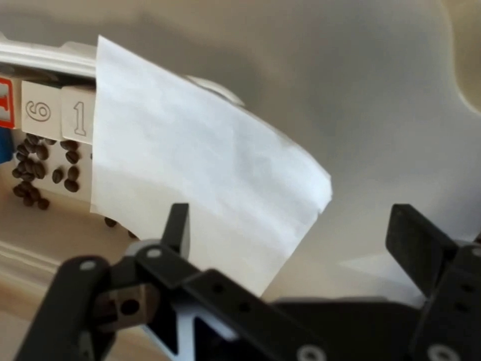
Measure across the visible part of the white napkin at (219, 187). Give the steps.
Physical size ≈ 12.4 cm
Opposite edges: (94, 123), (305, 232)
Apparent size = sqrt((305 - 94)^2 + (232 - 123)^2) = 237 px
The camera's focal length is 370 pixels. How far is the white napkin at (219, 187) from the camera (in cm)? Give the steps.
Depth = focal length * physical size / apparent size = 370 * 12.4 / 237 = 19.4 cm
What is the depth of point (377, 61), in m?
0.17
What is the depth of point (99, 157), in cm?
21.4
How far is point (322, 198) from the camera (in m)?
0.15
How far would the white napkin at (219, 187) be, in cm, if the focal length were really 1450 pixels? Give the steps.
Depth = focal length * physical size / apparent size = 1450 * 12.4 / 237 = 75.9 cm
